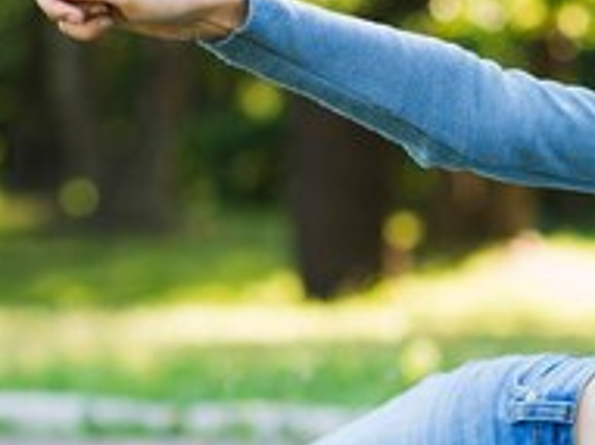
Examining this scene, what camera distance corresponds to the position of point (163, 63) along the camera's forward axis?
26.3m

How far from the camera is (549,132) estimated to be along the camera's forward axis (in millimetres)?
4085

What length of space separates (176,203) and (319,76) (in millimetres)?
23888

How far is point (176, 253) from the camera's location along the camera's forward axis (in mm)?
25019

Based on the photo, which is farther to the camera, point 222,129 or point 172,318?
point 222,129

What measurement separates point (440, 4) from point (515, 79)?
13.4m

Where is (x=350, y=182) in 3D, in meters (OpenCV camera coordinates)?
(0.43, -0.33, 19.54)

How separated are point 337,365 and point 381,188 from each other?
845 cm

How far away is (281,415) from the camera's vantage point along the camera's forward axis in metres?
9.53

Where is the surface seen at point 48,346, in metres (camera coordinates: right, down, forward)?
(-1.52, 0.76, 14.64)

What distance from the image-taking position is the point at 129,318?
18590mm

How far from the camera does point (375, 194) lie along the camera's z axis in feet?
64.6

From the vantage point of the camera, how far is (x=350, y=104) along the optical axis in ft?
13.4

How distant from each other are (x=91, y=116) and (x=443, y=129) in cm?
2403

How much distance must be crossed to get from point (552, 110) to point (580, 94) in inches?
2.9

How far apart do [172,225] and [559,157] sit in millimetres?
23372

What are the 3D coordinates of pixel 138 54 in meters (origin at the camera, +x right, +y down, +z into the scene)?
(-2.32, -2.46, 35.16)

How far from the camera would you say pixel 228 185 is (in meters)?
36.7

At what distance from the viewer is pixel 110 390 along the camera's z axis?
10684mm
